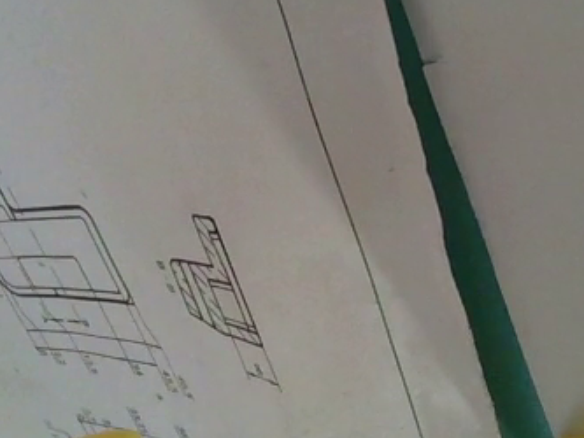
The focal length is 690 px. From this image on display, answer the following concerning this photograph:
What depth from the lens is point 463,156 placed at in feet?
0.254

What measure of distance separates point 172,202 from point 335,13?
0.148 feet

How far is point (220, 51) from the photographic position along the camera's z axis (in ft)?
0.292

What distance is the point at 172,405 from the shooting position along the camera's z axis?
13.9 centimetres

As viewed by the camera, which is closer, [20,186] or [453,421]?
[453,421]

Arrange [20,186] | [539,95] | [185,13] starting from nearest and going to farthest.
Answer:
[539,95], [185,13], [20,186]

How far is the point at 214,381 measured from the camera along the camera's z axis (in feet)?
0.416

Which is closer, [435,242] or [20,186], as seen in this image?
[435,242]

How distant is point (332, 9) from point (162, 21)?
2.7 cm

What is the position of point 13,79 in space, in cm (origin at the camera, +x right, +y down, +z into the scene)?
(-4.6, -2.3, 11.8)

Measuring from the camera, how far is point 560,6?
0.208 feet

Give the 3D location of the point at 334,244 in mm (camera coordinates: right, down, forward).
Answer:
(6, 3, 94)

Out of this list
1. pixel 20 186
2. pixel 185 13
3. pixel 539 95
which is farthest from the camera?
pixel 20 186

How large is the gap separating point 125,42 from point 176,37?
0.010m

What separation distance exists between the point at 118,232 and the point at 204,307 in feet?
0.066

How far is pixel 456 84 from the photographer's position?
0.074 meters

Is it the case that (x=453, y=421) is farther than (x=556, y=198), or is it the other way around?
(x=453, y=421)

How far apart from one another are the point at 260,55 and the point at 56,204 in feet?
0.197

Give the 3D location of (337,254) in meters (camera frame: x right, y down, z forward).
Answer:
(0.006, 0.005, 0.094)

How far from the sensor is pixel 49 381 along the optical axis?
0.544ft

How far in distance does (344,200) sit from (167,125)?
0.030 metres

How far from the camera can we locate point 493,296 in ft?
0.277

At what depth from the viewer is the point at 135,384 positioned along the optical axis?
0.472 feet
